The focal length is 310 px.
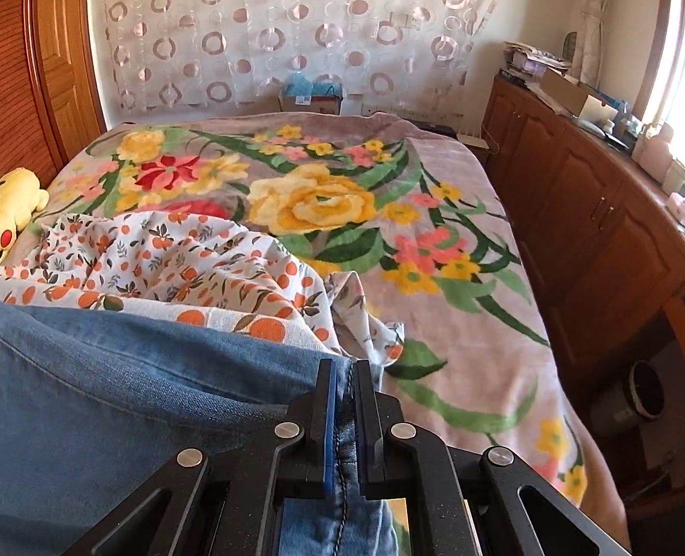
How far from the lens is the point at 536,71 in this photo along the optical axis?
3.461ft

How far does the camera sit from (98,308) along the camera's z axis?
0.562ft

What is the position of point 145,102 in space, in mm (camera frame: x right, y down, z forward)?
(-1199, -1085, 1420)

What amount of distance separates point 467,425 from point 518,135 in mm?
1408

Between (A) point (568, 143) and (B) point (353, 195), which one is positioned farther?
(A) point (568, 143)

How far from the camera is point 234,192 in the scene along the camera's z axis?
698 mm

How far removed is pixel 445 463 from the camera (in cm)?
6.1

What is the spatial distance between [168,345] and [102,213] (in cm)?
71.8

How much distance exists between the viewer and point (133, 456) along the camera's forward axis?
9.6 centimetres

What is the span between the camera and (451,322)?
0.502m

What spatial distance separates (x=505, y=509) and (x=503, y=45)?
1906 millimetres

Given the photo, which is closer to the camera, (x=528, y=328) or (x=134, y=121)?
(x=528, y=328)

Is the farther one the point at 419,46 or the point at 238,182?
the point at 419,46

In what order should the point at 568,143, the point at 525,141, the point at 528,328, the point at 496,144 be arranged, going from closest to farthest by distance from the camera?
the point at 528,328 → the point at 568,143 → the point at 525,141 → the point at 496,144

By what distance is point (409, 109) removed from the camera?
1.502m

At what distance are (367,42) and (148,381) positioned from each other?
5.631 ft

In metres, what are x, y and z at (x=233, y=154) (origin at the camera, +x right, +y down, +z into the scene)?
(-0.307, -0.352, 0.808)

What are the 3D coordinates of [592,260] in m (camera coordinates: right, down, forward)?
(0.827, -0.069, 0.801)

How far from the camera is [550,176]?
40.39 inches

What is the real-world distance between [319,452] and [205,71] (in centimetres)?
189.3

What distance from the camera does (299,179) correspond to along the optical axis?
2.447 ft

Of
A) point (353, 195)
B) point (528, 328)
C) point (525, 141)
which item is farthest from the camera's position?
point (525, 141)

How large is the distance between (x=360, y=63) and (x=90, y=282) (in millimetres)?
1559
